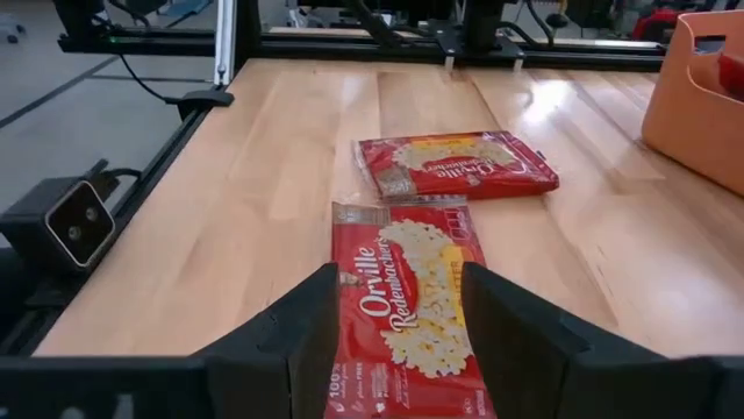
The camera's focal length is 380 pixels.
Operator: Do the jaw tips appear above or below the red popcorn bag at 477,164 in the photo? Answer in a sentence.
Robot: In the photo, the jaw tips are below the red popcorn bag at 477,164.
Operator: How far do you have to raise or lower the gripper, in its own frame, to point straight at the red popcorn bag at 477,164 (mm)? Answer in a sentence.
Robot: In the gripper's own frame, the vertical correction needed to align with the red popcorn bag at 477,164 is 22 millimetres down.
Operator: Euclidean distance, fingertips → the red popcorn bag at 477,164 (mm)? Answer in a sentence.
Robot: The gap between the jaw tips and the red popcorn bag at 477,164 is about 248 millimetres.
